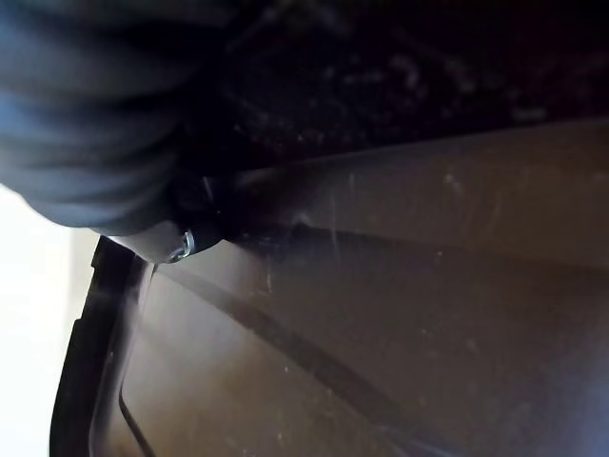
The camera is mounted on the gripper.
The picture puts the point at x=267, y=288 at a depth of 95 mm.
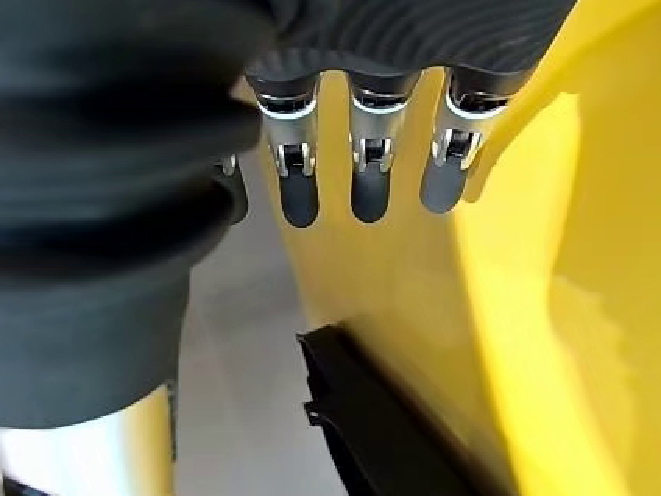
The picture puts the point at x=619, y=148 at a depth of 135 mm.
